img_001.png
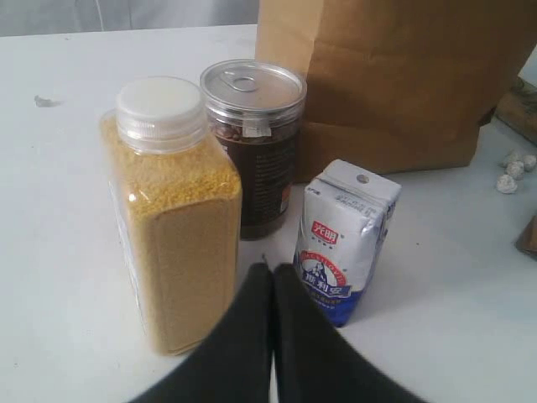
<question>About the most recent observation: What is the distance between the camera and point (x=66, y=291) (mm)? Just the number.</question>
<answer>278</answer>
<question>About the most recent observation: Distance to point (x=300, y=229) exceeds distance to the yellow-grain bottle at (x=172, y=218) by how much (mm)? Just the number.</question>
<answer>74</answer>
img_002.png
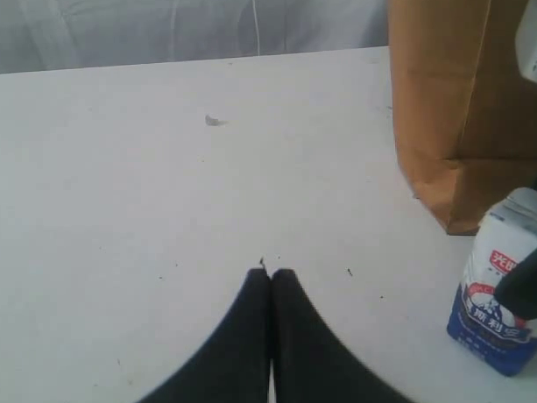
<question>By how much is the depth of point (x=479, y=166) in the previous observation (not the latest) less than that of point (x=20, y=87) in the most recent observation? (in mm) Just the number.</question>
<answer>190</answer>
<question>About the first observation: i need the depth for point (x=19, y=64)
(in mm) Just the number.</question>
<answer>542</answer>
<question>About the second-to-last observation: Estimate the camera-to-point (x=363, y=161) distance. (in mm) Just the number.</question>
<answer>365</answer>
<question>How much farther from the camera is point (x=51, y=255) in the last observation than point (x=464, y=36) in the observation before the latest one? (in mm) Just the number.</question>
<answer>47</answer>
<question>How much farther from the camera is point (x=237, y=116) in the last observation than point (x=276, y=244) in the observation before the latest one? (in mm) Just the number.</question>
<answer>216</answer>
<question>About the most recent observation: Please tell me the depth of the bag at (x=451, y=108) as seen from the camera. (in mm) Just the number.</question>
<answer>320</answer>
